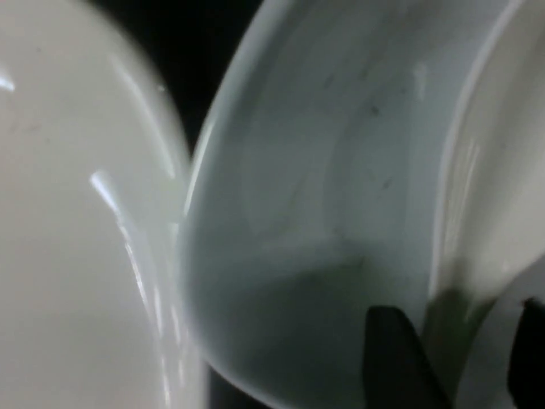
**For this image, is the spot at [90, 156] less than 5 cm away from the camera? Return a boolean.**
False

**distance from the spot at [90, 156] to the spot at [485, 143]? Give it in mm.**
They're about 87 mm apart.

